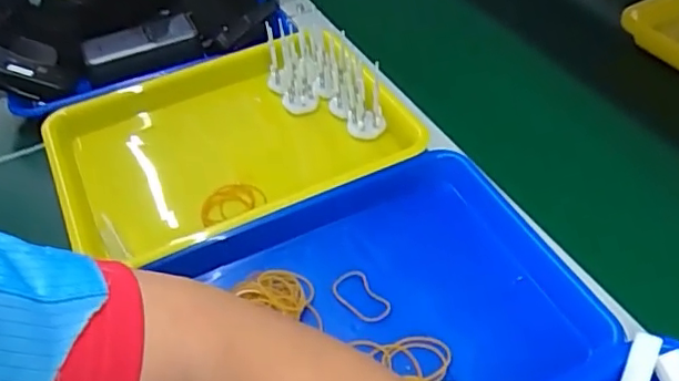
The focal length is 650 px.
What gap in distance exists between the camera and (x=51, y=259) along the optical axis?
283 millimetres

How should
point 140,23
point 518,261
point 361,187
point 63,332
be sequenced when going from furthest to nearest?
point 140,23 → point 361,187 → point 518,261 → point 63,332

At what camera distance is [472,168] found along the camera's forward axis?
0.595m

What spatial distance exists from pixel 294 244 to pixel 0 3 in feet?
1.578

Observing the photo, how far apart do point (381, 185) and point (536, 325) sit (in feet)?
0.594

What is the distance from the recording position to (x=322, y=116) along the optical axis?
26.75 inches

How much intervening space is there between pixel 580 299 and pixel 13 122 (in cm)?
62.8

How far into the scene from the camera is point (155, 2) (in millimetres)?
814

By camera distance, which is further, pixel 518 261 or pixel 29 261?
pixel 518 261

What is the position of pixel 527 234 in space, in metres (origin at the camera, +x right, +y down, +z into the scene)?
(0.156, 0.036, 0.534)

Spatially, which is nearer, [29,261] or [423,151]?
[29,261]

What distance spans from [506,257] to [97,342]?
0.365m

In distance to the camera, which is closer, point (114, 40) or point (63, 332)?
point (63, 332)

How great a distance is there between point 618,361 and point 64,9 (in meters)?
0.705

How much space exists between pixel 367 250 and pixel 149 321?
31.1 cm

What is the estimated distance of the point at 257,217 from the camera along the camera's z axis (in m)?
0.560

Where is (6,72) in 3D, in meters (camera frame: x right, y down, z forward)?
(-0.357, -0.126, 0.692)

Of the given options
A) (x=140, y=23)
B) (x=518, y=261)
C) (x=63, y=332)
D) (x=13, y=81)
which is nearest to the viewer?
(x=63, y=332)

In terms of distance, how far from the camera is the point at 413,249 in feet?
1.881

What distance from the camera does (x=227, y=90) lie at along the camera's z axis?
72.2 centimetres

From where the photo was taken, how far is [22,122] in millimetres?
745

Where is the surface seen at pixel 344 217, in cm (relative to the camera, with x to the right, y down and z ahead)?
(0.5, 2.5, 58.5)

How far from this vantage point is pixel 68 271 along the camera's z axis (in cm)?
28.0
